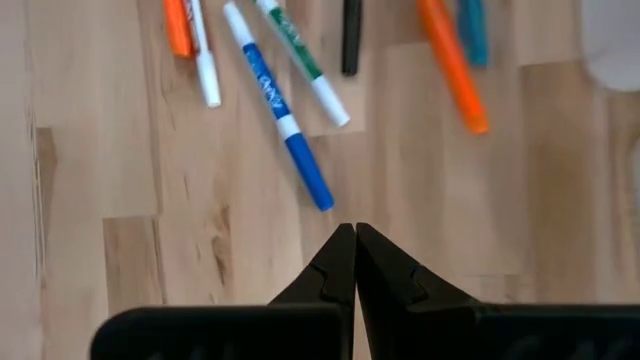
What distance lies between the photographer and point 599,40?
172 millimetres

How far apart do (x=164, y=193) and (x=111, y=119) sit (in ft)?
0.200

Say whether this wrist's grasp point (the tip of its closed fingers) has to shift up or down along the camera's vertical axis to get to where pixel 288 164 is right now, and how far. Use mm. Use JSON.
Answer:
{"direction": "up", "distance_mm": 28}

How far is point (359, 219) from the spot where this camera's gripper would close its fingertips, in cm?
8.5

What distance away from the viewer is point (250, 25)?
0.654 feet

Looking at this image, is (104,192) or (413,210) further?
(104,192)

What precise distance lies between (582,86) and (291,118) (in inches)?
6.45

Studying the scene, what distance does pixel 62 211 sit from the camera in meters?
0.215

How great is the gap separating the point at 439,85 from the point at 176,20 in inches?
6.40

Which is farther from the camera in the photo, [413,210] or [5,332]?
[5,332]

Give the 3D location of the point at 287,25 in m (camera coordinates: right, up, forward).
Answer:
(-0.023, 0.092, 0.190)

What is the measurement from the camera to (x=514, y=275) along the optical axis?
184 mm

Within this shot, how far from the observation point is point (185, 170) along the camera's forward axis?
0.673 ft

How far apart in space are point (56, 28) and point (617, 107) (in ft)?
1.142

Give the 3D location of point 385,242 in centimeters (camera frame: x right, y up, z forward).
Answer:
(1.6, -1.7, 8.8)

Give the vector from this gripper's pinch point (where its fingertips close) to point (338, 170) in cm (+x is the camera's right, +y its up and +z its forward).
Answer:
(-0.3, 2.5, 8.5)

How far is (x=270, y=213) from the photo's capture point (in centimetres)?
19.9

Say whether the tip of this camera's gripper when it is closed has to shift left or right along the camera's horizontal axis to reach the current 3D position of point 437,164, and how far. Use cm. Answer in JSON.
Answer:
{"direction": "right", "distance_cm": 5.4}

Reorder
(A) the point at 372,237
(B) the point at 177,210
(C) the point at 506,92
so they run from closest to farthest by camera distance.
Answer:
1. (A) the point at 372,237
2. (C) the point at 506,92
3. (B) the point at 177,210

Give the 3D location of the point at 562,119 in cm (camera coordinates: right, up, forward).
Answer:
(13.3, 3.4, 18.0)

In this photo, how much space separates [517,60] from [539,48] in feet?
0.044

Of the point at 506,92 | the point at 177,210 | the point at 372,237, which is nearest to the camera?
the point at 372,237

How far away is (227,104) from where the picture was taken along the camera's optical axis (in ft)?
0.662

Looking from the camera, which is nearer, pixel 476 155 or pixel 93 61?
pixel 476 155

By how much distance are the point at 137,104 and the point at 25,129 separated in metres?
0.084

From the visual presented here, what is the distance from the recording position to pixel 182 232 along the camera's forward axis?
8.09 inches

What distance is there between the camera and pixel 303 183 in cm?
19.7
